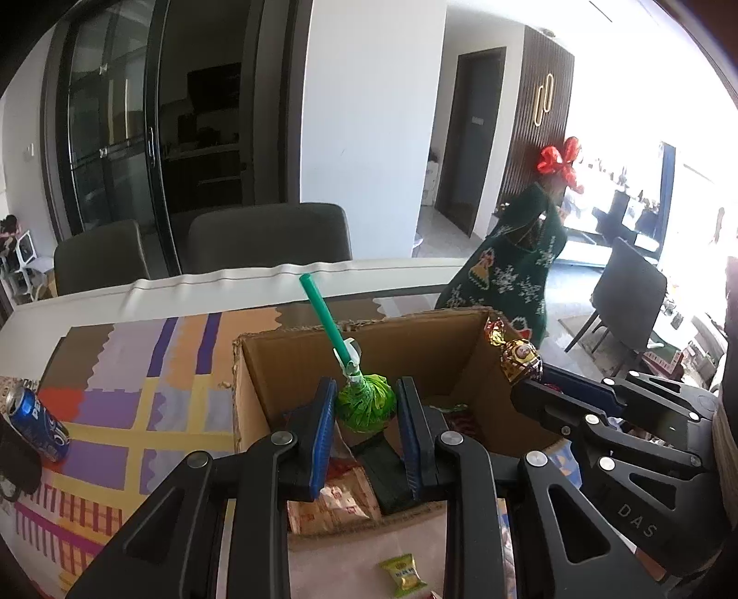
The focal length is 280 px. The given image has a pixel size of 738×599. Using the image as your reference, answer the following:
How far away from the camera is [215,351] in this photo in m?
0.38

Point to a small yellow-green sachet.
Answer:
(402, 572)

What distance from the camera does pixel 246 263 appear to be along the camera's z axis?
1.886 ft

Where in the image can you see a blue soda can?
(37, 426)

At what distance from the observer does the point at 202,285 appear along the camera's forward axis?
500 millimetres

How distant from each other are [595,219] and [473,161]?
170.0 centimetres

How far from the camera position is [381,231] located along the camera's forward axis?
142.7 cm

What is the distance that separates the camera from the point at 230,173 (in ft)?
8.45

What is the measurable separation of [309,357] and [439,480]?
0.17 m

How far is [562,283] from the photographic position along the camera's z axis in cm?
222.2

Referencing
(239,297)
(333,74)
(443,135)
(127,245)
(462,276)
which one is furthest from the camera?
(443,135)

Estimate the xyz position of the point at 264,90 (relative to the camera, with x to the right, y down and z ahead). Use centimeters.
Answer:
(-47.2, -104.8, 96.4)

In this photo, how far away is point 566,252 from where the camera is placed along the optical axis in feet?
7.31

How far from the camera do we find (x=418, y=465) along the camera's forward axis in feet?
0.23

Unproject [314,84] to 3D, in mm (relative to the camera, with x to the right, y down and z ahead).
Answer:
(-209, -947, 873)

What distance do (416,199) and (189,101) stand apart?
302.6 centimetres

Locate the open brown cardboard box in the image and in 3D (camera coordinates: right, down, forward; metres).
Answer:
[286,369], at (-0.066, 0.047, 0.229)

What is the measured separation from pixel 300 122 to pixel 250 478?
1.27 meters

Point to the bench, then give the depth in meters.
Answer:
(139, 415), 0.268 meters

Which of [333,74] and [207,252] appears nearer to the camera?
[207,252]

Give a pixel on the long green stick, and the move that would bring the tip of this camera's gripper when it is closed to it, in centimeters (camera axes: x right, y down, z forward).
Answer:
(365, 406), offset (0.0, 0.1, -2.6)

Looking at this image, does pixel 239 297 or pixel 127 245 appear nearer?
pixel 239 297
